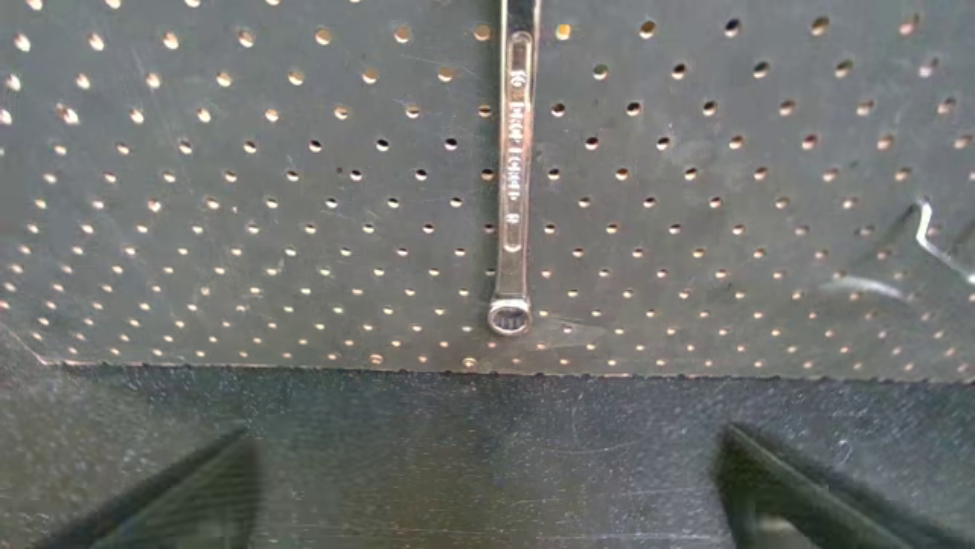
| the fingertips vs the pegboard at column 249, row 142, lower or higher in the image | Lower. |
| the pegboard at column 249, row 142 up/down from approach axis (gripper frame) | 4 cm up. |
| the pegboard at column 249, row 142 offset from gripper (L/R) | 10 cm to the left. |
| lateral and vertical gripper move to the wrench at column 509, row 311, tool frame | 1 cm to the right / 5 cm down. |
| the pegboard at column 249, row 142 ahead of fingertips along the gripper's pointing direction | 12 cm. |
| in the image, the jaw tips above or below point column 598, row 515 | Above. |
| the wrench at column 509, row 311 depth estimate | 25 cm. |
